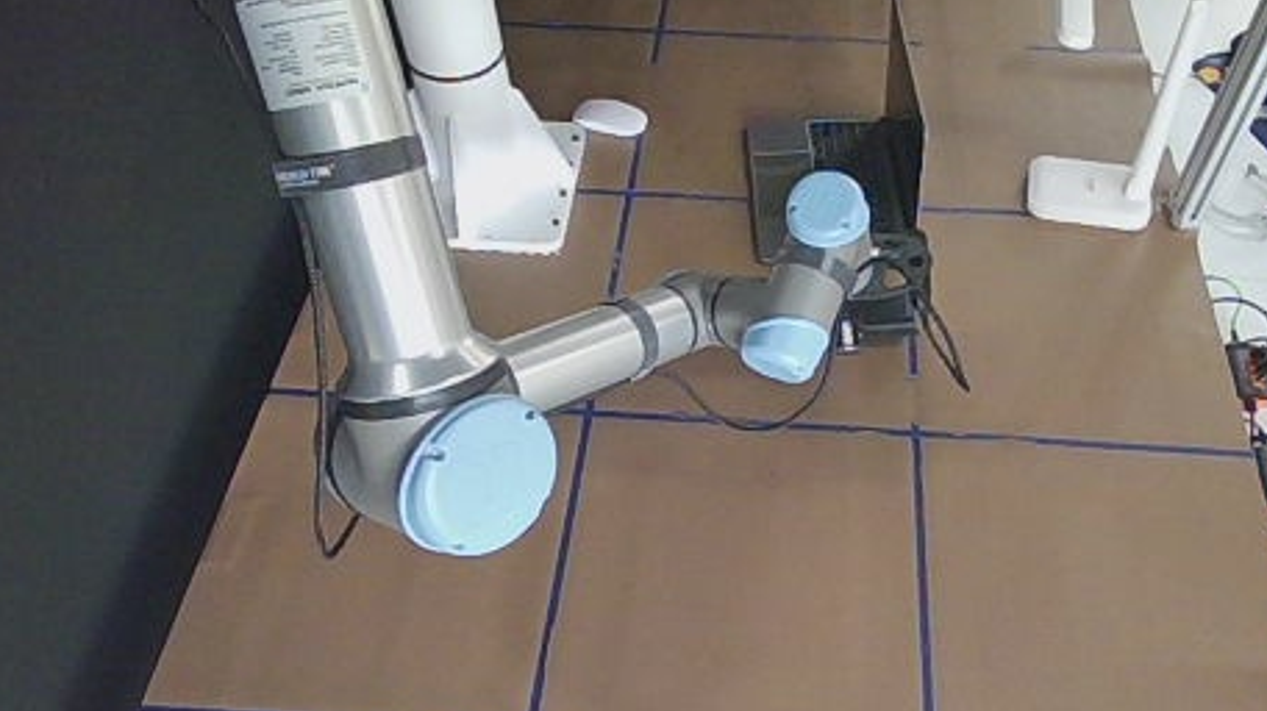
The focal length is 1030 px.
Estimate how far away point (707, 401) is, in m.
1.261
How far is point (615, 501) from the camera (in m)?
1.184
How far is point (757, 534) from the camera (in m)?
1.156
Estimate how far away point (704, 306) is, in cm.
103.6
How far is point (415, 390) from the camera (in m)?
0.672
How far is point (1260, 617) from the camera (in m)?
1.096
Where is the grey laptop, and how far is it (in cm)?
(884, 154), 151.8 cm
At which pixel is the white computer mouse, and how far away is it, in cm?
(618, 118), 154.5 cm
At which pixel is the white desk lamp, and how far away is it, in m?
(1065, 193), 1.451 m
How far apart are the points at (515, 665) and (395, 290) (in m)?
0.507
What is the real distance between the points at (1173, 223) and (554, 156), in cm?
87.3
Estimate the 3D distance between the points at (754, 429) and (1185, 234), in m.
0.686
